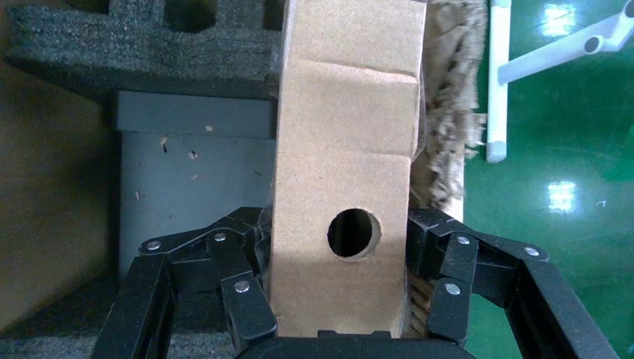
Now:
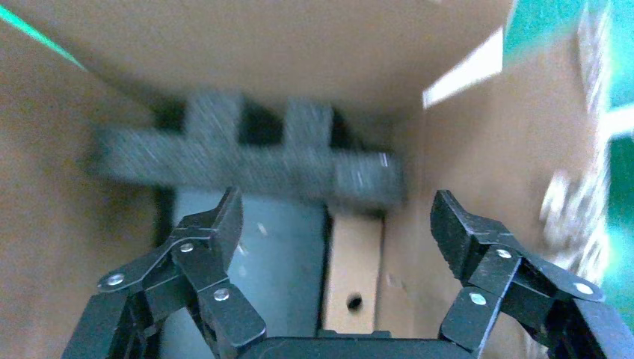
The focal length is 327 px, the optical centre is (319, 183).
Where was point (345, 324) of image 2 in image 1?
[299, 219]
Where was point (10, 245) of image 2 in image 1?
out of view
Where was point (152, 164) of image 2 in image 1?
[71, 43]
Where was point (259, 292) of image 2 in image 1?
[214, 197]
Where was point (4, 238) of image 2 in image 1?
out of view
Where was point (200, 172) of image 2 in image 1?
[126, 52]
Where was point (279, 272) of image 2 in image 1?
[232, 176]
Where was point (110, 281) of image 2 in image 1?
on the gripper
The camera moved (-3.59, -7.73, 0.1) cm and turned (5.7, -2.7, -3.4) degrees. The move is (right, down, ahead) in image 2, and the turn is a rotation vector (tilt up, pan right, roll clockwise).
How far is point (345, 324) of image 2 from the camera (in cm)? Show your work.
Match in image 1: (299, 219)
Lens distortion: small
With the camera's turn undone = (299, 219) rotated by (-5.7, 2.7, 3.4) degrees = (311, 251)
Parallax in y = 251 - 324 = -73 px
Pixels from centre = 251 - 183 = 68 px
Depth = (focal length × move down - pixels from centre × move ahead) / parallax = (327 × (-7.73) - 68 × 0.1) / (-73) = (-2527.71 - 6.8) / (-73) = -2534.51 / (-73) = 34.7 cm
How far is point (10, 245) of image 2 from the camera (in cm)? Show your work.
Match in image 1: out of view, so can't triangulate
Estimated depth ≈ 20.3 cm
